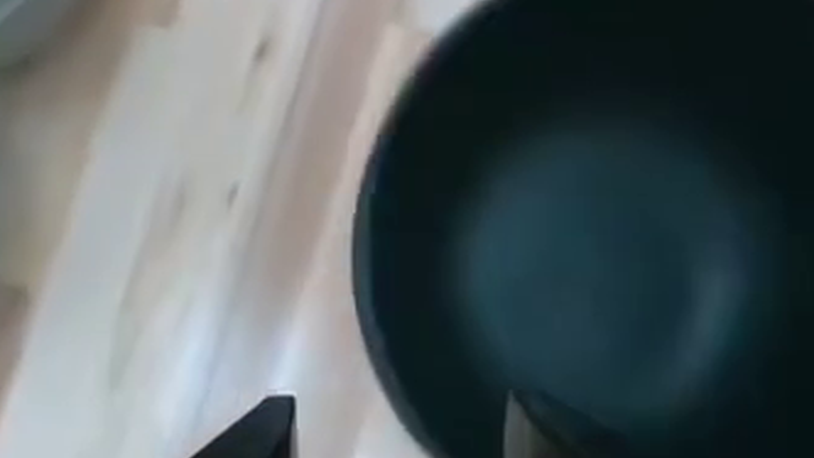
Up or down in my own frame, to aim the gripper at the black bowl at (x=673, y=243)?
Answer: down
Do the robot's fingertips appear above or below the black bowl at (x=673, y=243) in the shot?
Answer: below
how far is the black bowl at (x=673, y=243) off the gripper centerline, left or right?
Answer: right by 10.8 centimetres
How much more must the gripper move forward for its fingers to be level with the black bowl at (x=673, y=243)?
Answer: 16.2 centimetres
